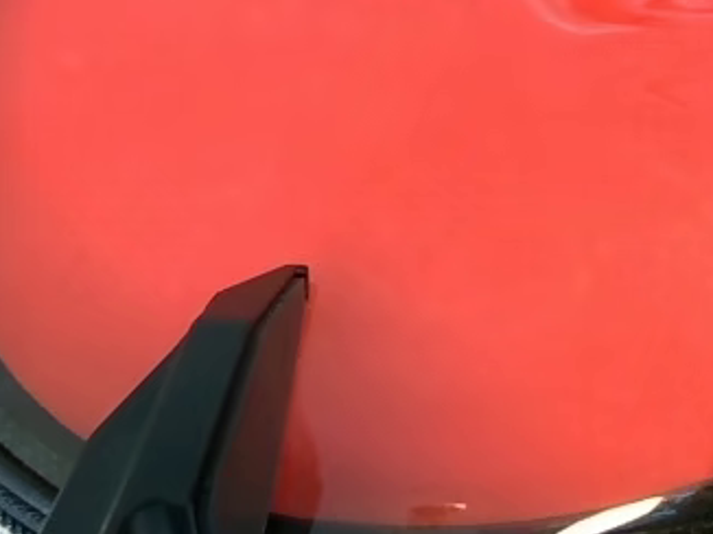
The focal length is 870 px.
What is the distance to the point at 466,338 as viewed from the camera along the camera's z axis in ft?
0.390

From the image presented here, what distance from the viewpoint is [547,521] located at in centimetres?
10.7

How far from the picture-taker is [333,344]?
0.120 meters

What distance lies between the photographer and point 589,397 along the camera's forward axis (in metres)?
0.113

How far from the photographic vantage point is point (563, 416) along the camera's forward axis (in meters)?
0.112

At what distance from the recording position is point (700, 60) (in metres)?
0.141

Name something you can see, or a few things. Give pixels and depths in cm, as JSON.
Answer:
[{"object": "paddle", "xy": [410, 156], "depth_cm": 13.3}]

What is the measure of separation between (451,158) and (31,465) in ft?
0.232

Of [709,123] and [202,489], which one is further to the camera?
[709,123]

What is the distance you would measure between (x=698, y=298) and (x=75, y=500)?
0.086 m

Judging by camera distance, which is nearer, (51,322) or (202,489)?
(202,489)

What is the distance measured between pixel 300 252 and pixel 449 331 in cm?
2.5

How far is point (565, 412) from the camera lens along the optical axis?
113mm

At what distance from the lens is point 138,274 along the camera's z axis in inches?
5.00

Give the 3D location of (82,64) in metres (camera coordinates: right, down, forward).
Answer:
(-0.042, -0.032, 0.142)

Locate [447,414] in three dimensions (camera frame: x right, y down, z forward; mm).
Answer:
(12, 20, 114)

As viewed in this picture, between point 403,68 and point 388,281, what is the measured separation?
0.123ft
